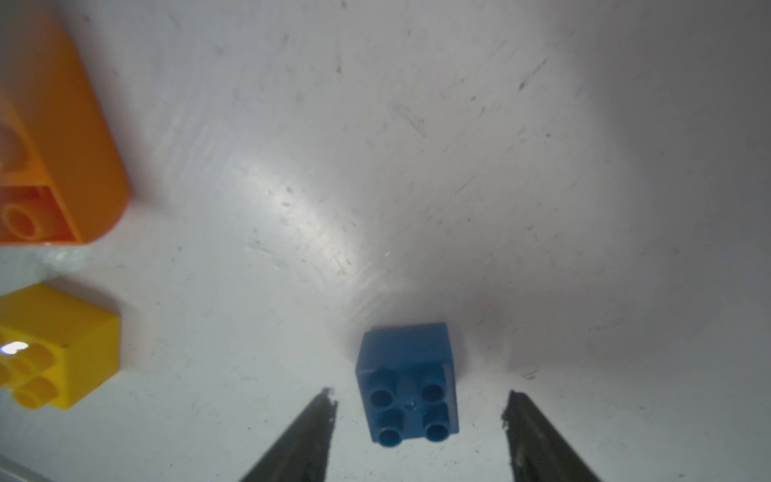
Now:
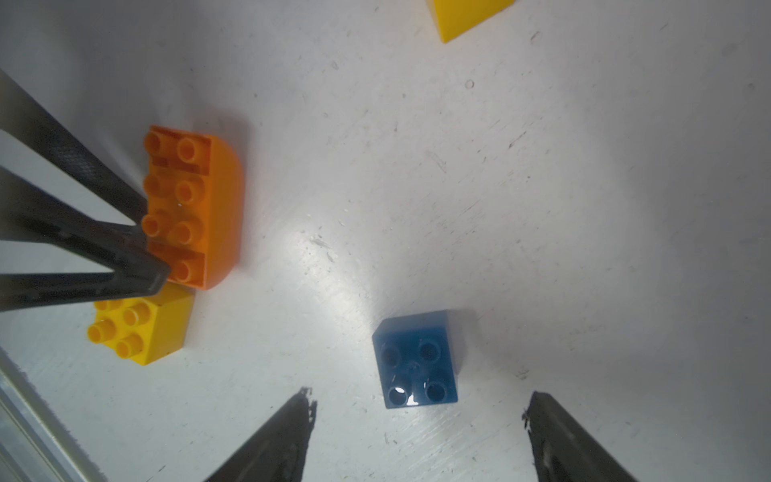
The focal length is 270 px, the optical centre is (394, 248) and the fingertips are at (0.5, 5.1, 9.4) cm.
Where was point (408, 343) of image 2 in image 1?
[404, 382]
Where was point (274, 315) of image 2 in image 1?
[224, 340]
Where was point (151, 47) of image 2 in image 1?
out of view
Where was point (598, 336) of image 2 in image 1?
[622, 330]
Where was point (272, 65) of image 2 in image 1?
out of view
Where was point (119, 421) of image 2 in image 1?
[80, 455]
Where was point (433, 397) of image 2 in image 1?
[434, 436]
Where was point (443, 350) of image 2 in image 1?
[447, 383]
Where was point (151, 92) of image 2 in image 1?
out of view
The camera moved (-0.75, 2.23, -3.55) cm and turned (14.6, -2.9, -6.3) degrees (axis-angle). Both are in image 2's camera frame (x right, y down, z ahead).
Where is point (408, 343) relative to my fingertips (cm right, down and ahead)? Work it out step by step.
Same point in image 1: (404, 382)
Lens distortion: small
With the camera's turn undone = (404, 382) rotated by (-14.6, 2.9, 6.3) degrees = (399, 484)
Shift in y = 484 - 343 = 141 px
Pixels from centre = 484 - 248 = 236 px
Depth = (focal length · move down - pixels from centre · move ahead) / shift = (270 · 2.23 - 236 · (-3.55)) / 141 = (602.1 - (-837.8)) / 141 = 1439.9 / 141 = 10.2 cm
Right of the camera ≈ 0.6 cm
Down from the camera ≈ 3.4 cm
From the fingertips = (right, down, depth) - fingertips = (0.6, 3.4, 10.2) - (0.5, 5.1, 9.4) = (0.1, -1.7, 0.8) cm
Would closing now pinch that exact spot? maybe
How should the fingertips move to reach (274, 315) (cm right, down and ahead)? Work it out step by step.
Same point in image 1: (224, 340)
Lens distortion: small
With the camera's turn undone = (224, 340) rotated by (-14.6, 2.9, 6.3) degrees = (210, 400)
Shift in y = 400 - 315 = 85 px
Pixels from centre = 400 - 248 = 152 px
Depth = (focal length · move down - pixels from centre · move ahead) / shift = (270 · 2.23 - 152 · (-3.55)) / 85 = (602.1 - (-539.6)) / 85 = 1141.7 / 85 = 13.4 cm
Right of the camera ≈ -6.0 cm
Down from the camera ≈ 3.1 cm
From the fingertips = (right, down, depth) - fingertips = (-6.0, 3.1, 13.4) - (0.5, 5.1, 9.4) = (-6.5, -2.0, 4.0) cm
Would closing now pinch that exact spot? no
